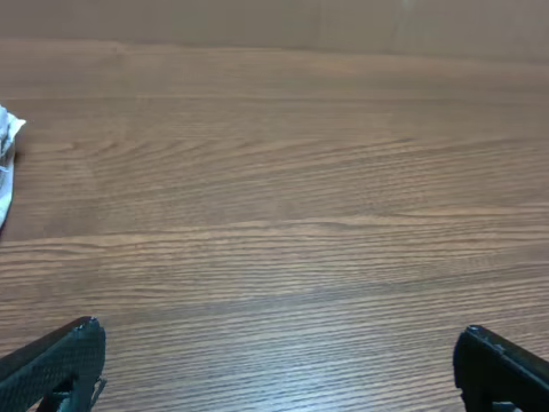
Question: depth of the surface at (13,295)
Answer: 0.24 m

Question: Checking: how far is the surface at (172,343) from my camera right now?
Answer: 0.23 m

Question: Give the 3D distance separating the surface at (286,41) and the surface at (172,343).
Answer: 0.51 m

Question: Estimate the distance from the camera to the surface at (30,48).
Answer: 0.50 m

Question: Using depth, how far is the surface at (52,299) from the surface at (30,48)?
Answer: 0.41 m

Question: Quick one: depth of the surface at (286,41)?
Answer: 0.59 m

